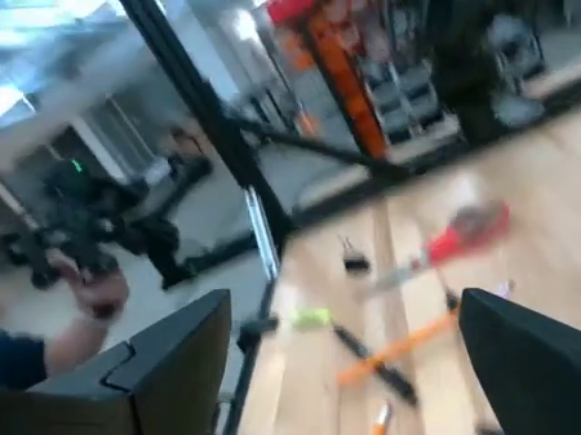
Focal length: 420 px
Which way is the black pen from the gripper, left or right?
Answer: right
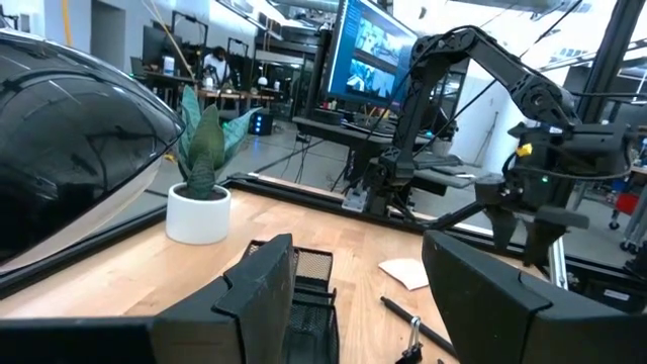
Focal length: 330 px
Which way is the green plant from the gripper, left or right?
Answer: left
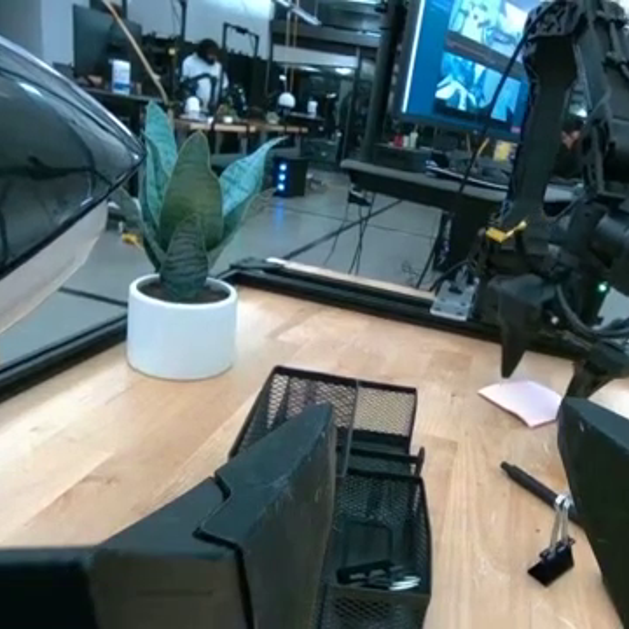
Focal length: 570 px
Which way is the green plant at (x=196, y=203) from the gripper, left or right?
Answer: left
